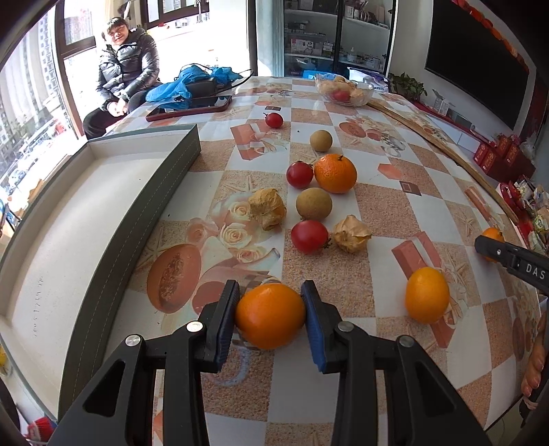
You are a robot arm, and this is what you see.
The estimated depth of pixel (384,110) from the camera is 34.1 centimeters.
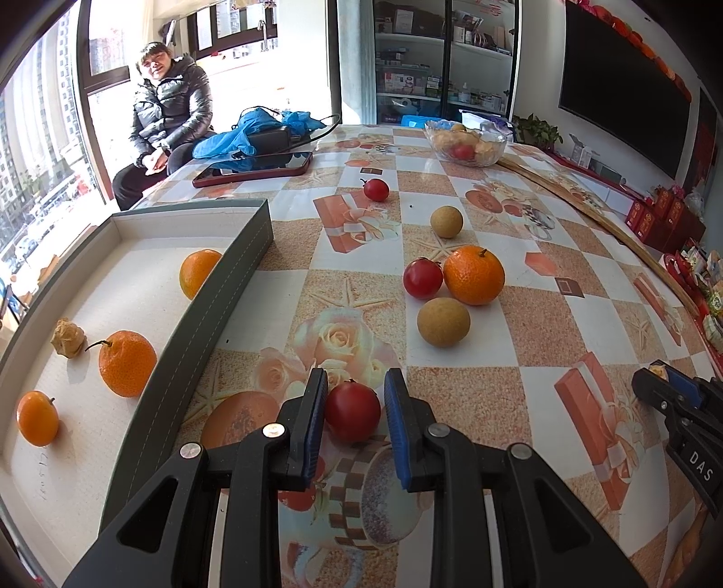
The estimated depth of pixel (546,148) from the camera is 148.3 centimeters.
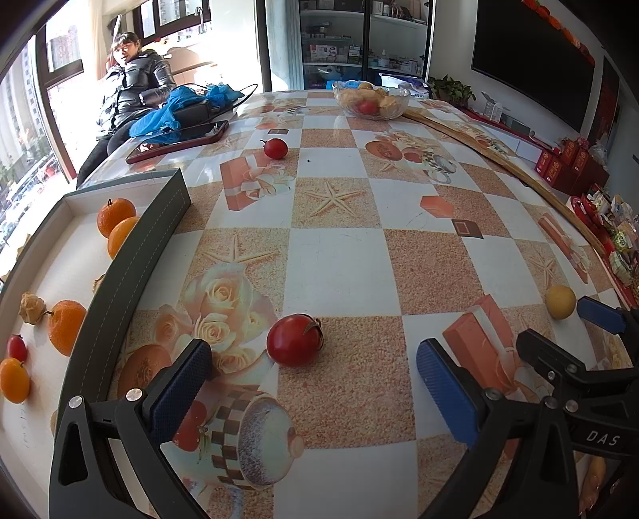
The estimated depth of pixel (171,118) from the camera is 29.6 centimeters.
